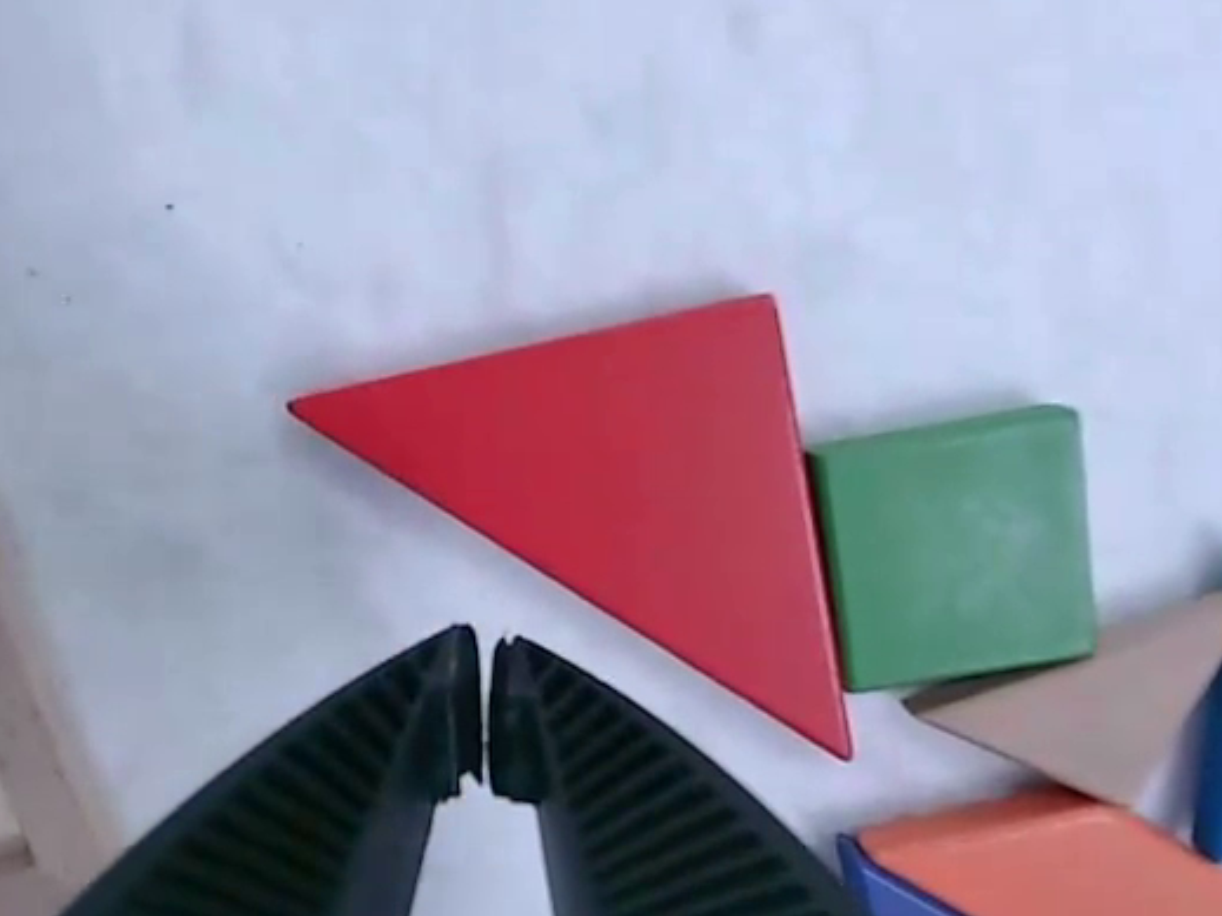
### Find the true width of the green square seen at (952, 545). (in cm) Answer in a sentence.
The real-world width of the green square seen at (952, 545) is close to 3.7 centimeters.

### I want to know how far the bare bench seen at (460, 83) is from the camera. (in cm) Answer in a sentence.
Measured from the camera, the bare bench seen at (460, 83) is 15.5 centimeters away.

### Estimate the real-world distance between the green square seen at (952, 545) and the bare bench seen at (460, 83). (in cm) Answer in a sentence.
The actual distance between the green square seen at (952, 545) and the bare bench seen at (460, 83) is close to 9.8 centimeters.

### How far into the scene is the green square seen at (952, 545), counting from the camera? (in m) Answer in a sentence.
The green square seen at (952, 545) is at a depth of 0.156 meters.

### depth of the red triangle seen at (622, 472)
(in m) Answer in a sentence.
From the viewpoint of this photo, the red triangle seen at (622, 472) is 0.158 meters away.

